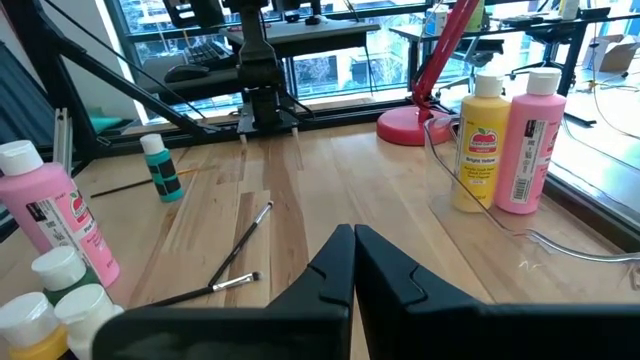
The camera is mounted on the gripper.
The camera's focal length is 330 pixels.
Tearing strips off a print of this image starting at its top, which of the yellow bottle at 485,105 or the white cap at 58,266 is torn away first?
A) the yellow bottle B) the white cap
A

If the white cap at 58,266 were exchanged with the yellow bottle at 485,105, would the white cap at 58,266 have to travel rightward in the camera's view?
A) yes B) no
A

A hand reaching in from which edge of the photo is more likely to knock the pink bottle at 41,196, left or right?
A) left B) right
A

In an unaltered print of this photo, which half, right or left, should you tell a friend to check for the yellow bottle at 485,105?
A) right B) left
A

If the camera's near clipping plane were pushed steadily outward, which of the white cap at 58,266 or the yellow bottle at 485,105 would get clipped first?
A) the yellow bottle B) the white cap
B

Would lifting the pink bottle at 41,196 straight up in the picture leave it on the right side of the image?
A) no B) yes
A

